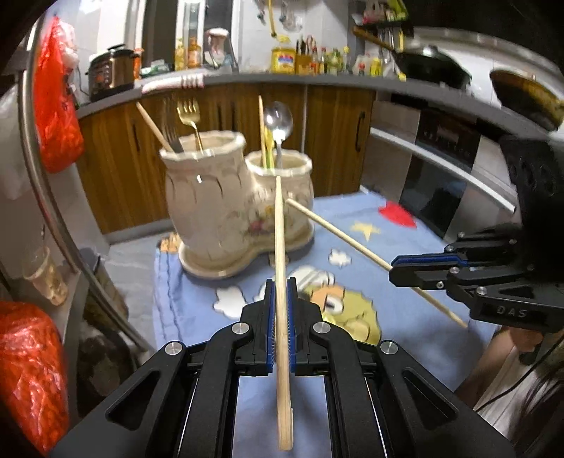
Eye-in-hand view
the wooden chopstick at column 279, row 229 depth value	15.6 cm
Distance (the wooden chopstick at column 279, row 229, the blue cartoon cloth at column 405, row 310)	18.4 cm
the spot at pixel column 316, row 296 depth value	23.7 cm
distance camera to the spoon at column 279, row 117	25.9 cm
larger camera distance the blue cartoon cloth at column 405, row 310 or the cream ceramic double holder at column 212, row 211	the blue cartoon cloth
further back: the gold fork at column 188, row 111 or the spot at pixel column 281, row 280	the gold fork at column 188, row 111
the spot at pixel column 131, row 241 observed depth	103.2 cm
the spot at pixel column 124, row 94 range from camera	58.9 cm
